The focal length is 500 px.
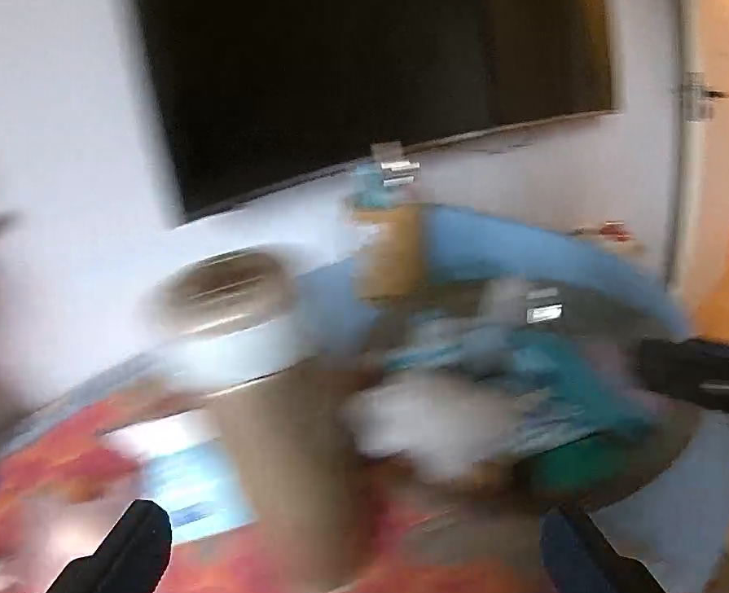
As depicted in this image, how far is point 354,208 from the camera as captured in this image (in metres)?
0.565

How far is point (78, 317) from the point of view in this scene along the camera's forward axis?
19.98 inches

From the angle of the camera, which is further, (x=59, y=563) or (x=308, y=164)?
(x=308, y=164)

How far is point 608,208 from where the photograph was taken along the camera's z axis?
51.42 inches

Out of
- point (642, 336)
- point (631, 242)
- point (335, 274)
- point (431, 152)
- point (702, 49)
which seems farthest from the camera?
point (702, 49)

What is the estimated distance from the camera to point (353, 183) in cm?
71.3

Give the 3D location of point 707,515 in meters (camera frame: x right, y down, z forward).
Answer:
(0.250, 0.146, 0.272)

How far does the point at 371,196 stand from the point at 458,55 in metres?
0.263

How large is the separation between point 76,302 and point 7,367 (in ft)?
0.368

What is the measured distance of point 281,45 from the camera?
0.471 m

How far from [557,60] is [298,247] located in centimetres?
58.0

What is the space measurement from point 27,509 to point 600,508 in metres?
0.468

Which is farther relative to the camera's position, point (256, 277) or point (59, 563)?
point (59, 563)

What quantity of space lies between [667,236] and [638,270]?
1.569 meters

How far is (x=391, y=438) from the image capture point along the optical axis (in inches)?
11.40

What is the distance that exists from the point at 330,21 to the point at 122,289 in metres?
0.385

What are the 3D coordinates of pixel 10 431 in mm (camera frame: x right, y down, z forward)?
(-395, 136, 440)

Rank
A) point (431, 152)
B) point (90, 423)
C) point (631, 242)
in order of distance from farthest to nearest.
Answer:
point (631, 242)
point (431, 152)
point (90, 423)

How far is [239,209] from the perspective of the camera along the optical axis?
2.007 ft

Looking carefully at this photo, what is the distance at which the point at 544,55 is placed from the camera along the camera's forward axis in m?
0.763

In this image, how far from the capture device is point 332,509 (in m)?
0.242

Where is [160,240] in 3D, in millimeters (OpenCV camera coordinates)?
(-239, -71, 554)
